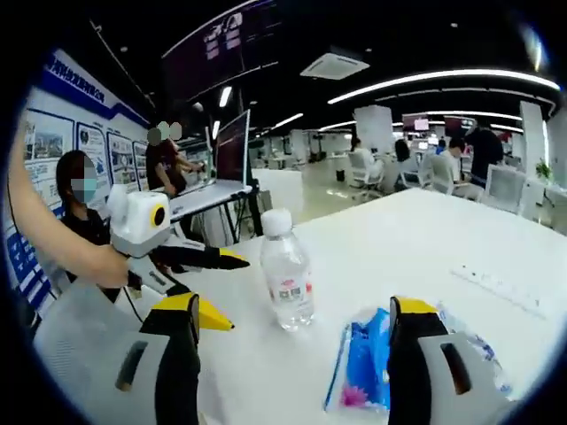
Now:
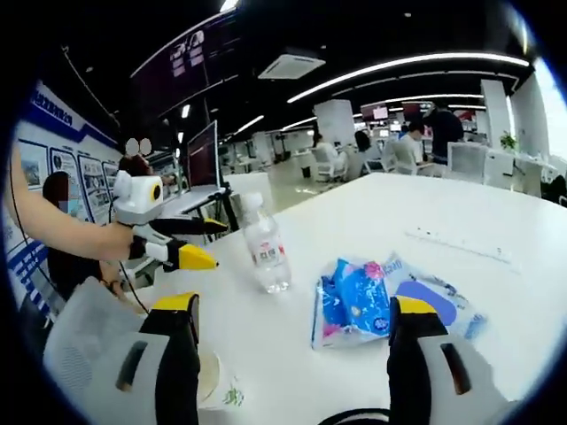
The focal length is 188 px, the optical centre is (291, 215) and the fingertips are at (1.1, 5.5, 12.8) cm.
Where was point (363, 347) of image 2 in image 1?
[384, 416]
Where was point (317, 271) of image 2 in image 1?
[348, 316]
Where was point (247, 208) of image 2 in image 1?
[271, 232]
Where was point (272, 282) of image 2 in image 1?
[291, 320]
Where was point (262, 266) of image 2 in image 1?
[281, 306]
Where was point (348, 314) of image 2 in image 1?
[377, 379]
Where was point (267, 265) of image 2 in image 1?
[288, 304]
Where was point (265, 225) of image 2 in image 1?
[291, 257]
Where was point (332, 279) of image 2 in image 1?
[366, 328]
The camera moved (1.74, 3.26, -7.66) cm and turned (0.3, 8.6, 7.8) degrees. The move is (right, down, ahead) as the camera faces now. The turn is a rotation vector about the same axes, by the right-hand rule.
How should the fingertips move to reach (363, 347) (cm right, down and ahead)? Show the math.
Same point in image 1: (384, 416)
Lens distortion: too large to triangulate
Depth by eye ≈ 17.8 cm
Right of the camera ≈ 8.9 cm
Down from the camera ≈ 16.3 cm
Offset = (right, down, depth) - fingertips = (8.9, 16.3, 17.8) - (1.1, 5.5, 12.8) = (7.8, 10.8, 5.0) cm
Between the fingers? no
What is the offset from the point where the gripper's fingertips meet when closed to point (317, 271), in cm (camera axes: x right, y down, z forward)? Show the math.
Same point in image 1: (348, 316)
Lens distortion: too large to triangulate
Depth by eye ≈ 34.9 cm
Right of the camera ≈ 5.0 cm
Down from the camera ≈ 10.7 cm
Offset = (right, down, depth) - fingertips = (5.0, 10.7, 34.9) - (1.1, 5.5, 12.8) = (3.9, 5.2, 22.1) cm
Between the fingers? no
